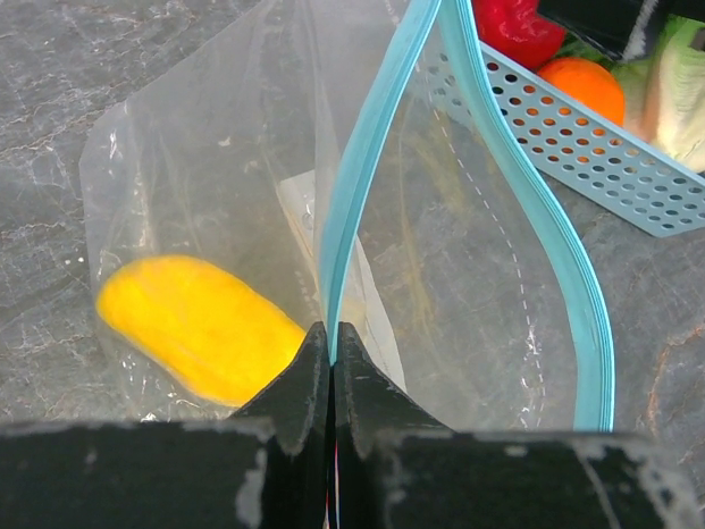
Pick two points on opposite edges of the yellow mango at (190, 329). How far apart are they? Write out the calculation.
Real span ≈ 6.2 cm
Edges: (163, 365), (233, 276)
Span in the image = √((233 − 163)² + (365 − 276)²) = 113 px
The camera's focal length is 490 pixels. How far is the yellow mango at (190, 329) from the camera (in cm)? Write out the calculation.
Depth = focal length × real span / span in the image = 490 × 6.2 / 113 = 26.9 cm
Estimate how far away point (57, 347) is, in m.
0.275
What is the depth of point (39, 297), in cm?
27.7
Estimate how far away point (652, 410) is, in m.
0.387
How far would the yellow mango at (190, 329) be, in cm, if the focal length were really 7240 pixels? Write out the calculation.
Depth = focal length × real span / span in the image = 7240 × 6.2 / 113 = 397.2 cm
